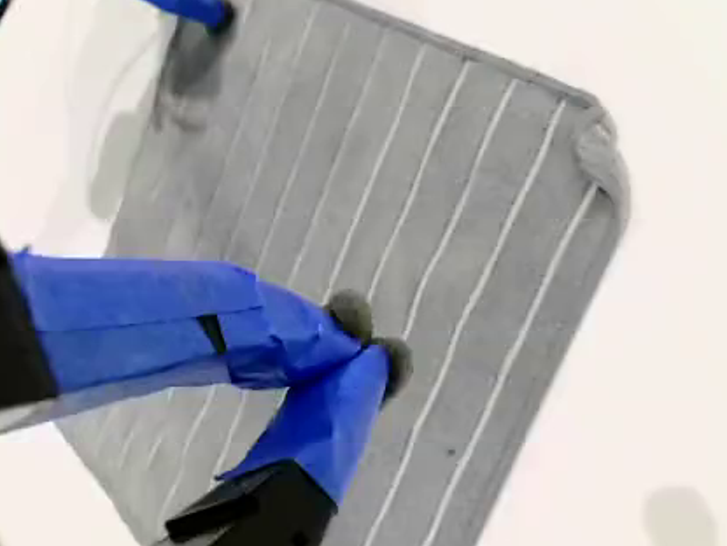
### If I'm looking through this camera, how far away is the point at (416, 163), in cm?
30.2 centimetres

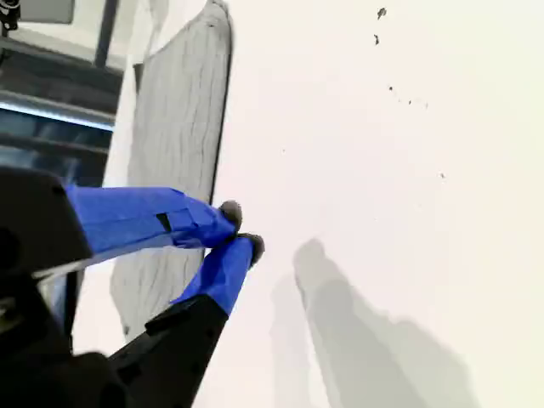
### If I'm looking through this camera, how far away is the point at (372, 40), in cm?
13.1 centimetres

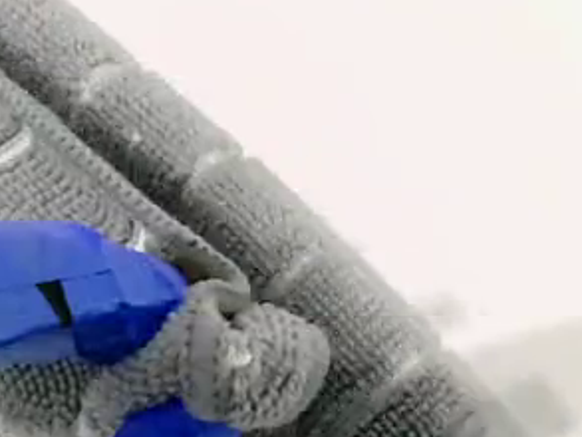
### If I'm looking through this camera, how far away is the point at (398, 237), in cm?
16.6 centimetres

